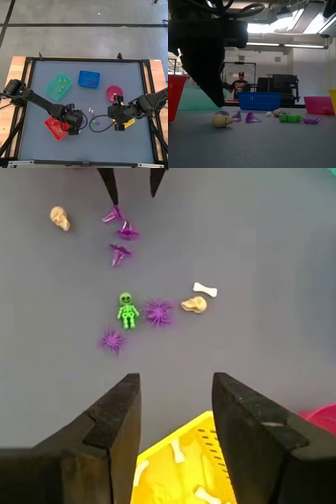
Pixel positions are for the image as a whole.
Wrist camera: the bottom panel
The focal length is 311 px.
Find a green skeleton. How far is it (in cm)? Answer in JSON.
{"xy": [126, 310], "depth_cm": 29.6}
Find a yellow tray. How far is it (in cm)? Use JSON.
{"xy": [177, 451], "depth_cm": 28.9}
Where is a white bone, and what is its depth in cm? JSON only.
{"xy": [204, 288], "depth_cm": 31.6}
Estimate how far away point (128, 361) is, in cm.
29.8
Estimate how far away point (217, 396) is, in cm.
10.3
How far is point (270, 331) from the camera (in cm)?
32.1
